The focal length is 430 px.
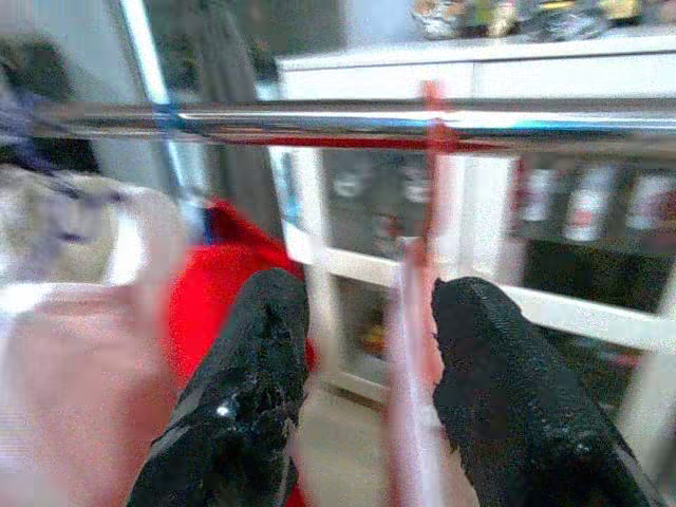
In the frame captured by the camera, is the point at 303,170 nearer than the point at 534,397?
No

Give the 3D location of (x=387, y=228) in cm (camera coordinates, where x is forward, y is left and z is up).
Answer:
(89.7, -10.7, 4.1)

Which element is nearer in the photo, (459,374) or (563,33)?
(459,374)

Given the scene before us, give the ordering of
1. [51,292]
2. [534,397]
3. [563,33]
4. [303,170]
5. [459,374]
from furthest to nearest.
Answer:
[303,170] → [563,33] → [51,292] → [459,374] → [534,397]

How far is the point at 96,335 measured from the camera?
0.312m

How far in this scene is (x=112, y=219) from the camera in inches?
13.60

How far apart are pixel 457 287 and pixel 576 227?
0.732 metres

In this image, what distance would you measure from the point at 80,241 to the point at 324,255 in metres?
0.632

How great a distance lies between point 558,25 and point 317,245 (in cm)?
58.0

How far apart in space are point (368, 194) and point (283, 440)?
85.1 cm

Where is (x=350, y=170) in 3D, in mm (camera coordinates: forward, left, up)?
(892, -29, 163)

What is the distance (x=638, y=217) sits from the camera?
66.9cm

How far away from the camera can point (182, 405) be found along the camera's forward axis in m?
0.064

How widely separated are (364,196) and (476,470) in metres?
0.850

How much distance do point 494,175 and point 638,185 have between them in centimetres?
21.8

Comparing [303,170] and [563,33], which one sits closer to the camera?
[563,33]

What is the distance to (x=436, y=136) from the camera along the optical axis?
157 millimetres

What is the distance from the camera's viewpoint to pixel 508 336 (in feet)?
0.238

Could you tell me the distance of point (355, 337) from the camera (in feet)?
3.615

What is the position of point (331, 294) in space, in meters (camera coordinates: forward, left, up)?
(0.975, 0.013, -0.106)

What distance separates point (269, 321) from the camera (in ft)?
0.248

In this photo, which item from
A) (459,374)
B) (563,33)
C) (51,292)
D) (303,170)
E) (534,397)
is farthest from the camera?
(303,170)

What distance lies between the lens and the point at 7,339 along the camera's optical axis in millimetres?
264
